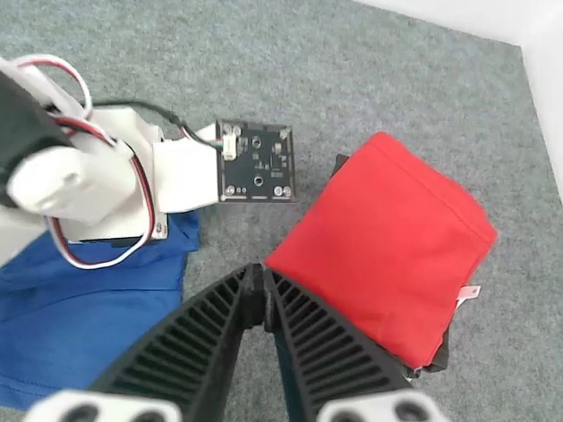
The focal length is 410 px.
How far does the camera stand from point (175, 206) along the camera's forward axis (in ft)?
0.665

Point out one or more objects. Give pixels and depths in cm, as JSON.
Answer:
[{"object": "blue shirt", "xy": [78, 335], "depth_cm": 29.0}, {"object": "folded red shirt", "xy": [390, 238], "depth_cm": 32.9}]

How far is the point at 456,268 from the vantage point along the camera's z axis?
13.16 inches

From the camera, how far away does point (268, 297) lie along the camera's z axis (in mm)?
121

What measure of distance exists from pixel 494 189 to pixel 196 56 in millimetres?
351

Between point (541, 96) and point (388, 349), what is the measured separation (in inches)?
17.06

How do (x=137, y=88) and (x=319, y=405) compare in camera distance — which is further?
(x=137, y=88)

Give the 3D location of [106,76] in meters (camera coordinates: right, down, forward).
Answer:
(-0.159, -0.122, 0.367)

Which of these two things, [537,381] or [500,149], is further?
[500,149]

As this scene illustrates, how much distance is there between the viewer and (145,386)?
8.2 centimetres

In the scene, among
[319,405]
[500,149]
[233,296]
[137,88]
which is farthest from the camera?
[500,149]

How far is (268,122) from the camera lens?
39.9cm

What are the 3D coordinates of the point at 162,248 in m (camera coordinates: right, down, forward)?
(-0.094, 0.030, 0.320)

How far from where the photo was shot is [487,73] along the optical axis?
522 millimetres

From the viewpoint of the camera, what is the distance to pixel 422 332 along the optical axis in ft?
0.993

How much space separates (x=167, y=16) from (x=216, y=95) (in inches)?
3.91

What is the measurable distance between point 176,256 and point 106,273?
0.172 feet

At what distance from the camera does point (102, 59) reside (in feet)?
1.218
